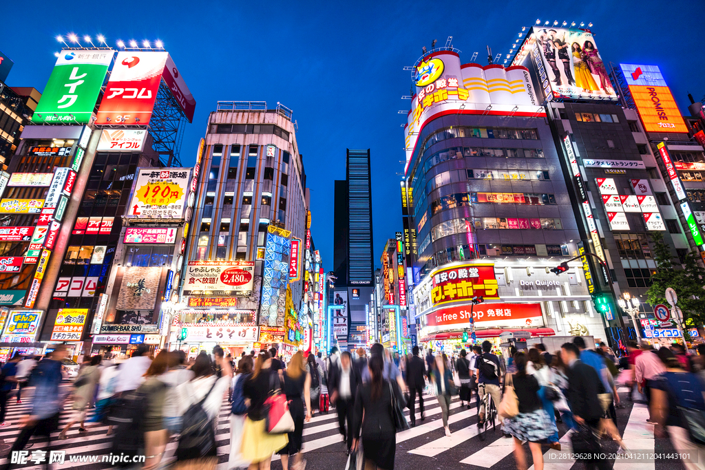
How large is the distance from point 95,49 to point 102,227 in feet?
84.4

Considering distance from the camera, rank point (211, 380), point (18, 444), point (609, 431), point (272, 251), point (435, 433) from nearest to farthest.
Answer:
point (211, 380) < point (18, 444) < point (609, 431) < point (435, 433) < point (272, 251)

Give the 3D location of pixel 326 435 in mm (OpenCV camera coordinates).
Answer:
(-681, 5286, 8180)

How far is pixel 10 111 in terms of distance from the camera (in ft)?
144

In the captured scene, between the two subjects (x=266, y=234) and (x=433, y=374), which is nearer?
(x=433, y=374)

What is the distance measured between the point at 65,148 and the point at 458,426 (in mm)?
52439

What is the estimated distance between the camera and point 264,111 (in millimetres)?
46438

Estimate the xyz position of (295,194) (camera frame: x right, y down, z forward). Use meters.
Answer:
(-9.29, -6.65, 50.72)

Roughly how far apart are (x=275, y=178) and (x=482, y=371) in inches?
1487

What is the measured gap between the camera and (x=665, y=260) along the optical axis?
27625 millimetres

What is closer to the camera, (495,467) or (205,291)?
(495,467)

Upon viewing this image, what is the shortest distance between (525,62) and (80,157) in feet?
211

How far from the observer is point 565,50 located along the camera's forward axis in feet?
145

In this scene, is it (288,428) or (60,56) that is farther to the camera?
(60,56)

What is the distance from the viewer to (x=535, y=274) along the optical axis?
3297cm

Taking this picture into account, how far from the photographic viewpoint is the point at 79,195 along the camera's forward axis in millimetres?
38344

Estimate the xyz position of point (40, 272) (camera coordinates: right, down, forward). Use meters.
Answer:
(-32.60, 3.95, 32.38)

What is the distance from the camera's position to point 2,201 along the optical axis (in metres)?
35.6

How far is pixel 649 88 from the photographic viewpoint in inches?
1687

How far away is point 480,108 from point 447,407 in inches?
1619

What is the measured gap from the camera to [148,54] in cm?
4241

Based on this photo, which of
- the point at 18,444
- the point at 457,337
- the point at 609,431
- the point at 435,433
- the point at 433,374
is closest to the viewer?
the point at 18,444

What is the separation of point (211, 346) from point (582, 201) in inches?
1702
